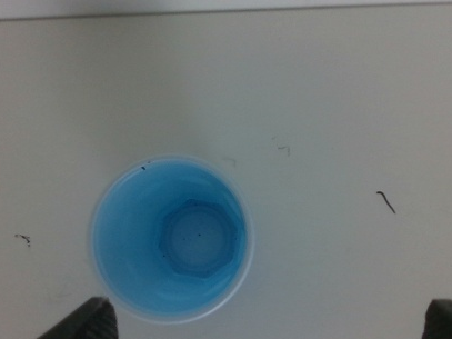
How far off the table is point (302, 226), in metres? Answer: 0.000 m
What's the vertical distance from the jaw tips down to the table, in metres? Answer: 0.170 m
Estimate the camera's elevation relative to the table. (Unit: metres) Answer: 0.292 m
